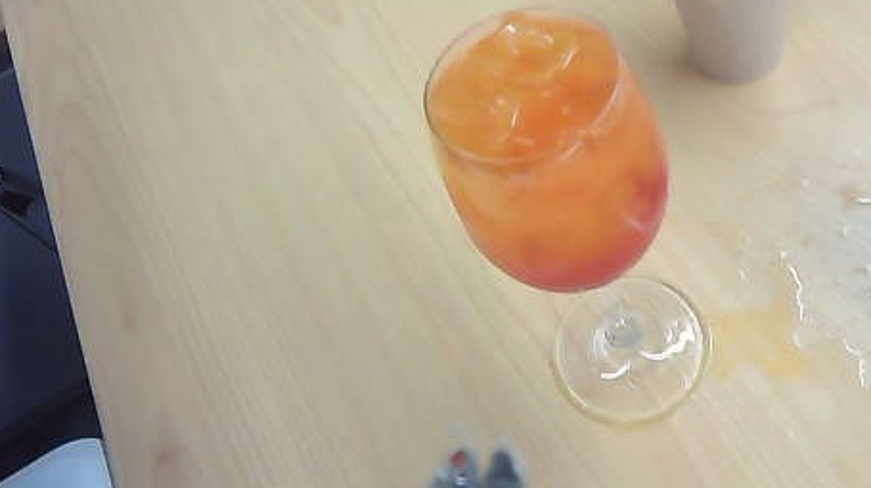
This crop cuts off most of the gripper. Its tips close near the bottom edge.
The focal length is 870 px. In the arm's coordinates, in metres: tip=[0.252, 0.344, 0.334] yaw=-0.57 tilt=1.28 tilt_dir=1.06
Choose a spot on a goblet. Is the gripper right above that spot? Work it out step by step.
Goblet: pixel (550, 152)
Where the gripper would land: below the picture
Offset right in the picture ≈ -0.017 m
Offset up in the picture ≈ 0.127 m
Picture right, in the arm's axes = (cos(yaw), sin(yaw)) = (cos(-0.57), sin(-0.57)) = (0.842, -0.540)
Picture up, in the arm's axes = (-sin(yaw), cos(yaw)) = (0.540, 0.842)
Move = offset right · picture right + offset up · picture up = -0.017 · (0.842, -0.540) + 0.127 · (0.540, 0.842) = (0.054, 0.116) m
New position = tip + move = (0.252, 0.344) + (0.054, 0.116) = (0.306, 0.460) m
Distance to move = √(0.054² + 0.116²) = 0.128 m
Lined up (within 0.02 m)? 0.128 ≥ 0.02, so no
